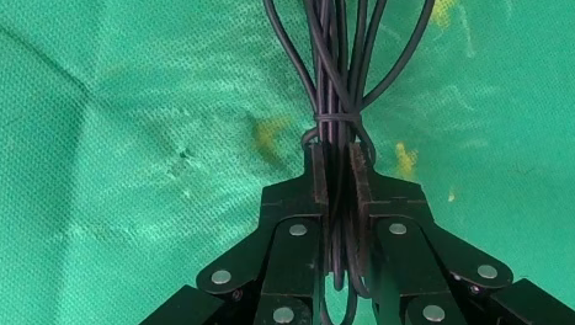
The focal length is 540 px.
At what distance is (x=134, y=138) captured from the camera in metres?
0.169

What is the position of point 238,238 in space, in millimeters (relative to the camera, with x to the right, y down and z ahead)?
(-17, 26, 186)

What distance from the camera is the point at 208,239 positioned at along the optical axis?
18.3 cm

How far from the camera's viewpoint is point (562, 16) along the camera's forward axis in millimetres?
209

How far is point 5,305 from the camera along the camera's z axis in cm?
16.9

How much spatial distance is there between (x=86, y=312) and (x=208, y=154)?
65 millimetres

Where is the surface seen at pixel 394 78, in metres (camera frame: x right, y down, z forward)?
(0.037, -0.029, 0.183)

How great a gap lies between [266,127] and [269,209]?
0.058 m

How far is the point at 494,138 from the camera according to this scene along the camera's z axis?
211 mm

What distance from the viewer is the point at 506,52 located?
205 mm

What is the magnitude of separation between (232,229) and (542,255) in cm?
14.0

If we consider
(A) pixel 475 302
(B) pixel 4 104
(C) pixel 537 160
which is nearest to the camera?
(A) pixel 475 302

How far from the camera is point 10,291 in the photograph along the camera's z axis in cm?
16.8

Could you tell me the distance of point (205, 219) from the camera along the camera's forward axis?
182 millimetres

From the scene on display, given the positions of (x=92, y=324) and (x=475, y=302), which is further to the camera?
(x=92, y=324)

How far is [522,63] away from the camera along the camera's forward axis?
0.682ft

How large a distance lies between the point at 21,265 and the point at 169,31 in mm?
85

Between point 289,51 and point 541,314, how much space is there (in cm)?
11.1

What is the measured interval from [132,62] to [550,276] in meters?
0.197

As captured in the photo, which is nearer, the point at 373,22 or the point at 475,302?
the point at 475,302

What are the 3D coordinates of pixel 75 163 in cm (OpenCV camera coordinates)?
(-6.5, 0.0, 16.6)

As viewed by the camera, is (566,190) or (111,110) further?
(566,190)

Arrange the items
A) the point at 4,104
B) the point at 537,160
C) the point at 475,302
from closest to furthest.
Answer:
the point at 475,302 → the point at 4,104 → the point at 537,160
